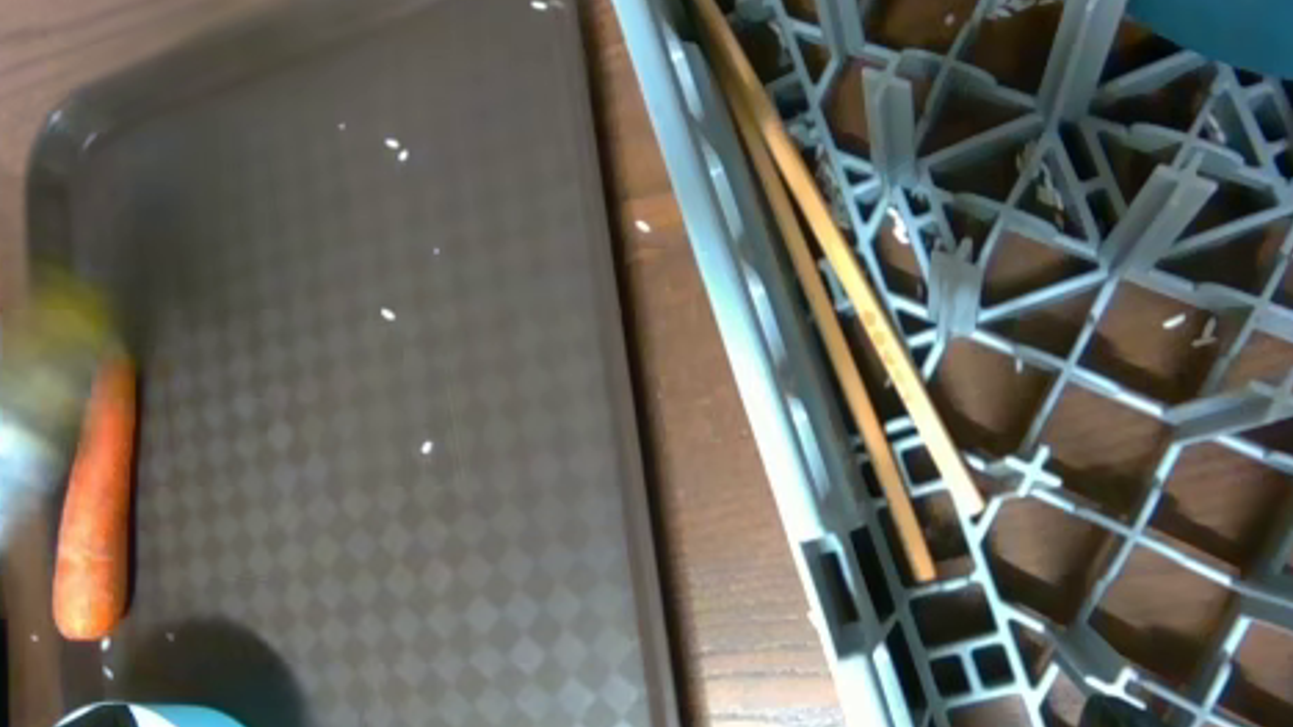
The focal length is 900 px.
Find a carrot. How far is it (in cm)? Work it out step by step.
Location: (89, 581)
Edges: (86, 640), (106, 362)
Size in pixels = sqrt((106 - 86)**2 + (640 - 362)**2) = 279 px
Physical size ~ 12.8 cm
Distance = focal length * physical size / size in pixels = 900 * 12.8 / 279 = 41.3 cm
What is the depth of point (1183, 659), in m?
0.275
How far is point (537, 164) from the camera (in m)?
0.359
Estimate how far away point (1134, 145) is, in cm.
27.5
